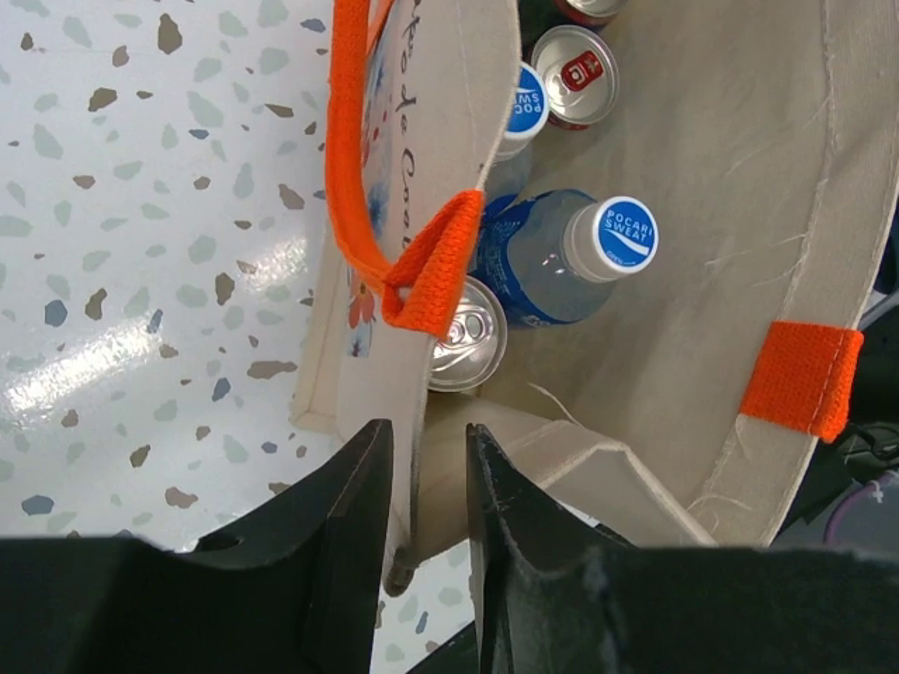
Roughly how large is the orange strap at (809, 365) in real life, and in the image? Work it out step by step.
Actual size ≈ 3.8 cm
Edges: (789, 427), (823, 326)
Apparent size = √((823 - 789)² + (427 - 326)²) = 107 px
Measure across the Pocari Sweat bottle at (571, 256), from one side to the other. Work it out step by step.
Actual size ≈ 5.6 cm
Edges: (529, 200), (604, 300)
Apparent size = √((604 - 529)² + (300 - 200)²) = 125 px
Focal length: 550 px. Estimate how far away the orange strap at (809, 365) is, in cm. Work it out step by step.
Depth = focal length · actual size / apparent size = 550 · 3.8 / 107 = 19.5 cm
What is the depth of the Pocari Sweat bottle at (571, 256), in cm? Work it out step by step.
Depth = focal length · actual size / apparent size = 550 · 5.6 / 125 = 24.6 cm
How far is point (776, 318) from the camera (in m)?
0.216
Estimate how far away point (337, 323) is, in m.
0.367
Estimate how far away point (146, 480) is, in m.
0.340
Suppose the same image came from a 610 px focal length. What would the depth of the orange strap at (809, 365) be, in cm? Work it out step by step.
Depth = focal length · actual size / apparent size = 610 · 3.8 / 107 = 21.7 cm
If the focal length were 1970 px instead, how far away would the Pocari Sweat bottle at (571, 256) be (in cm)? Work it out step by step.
Depth = focal length · actual size / apparent size = 1970 · 5.6 / 125 = 88.3 cm
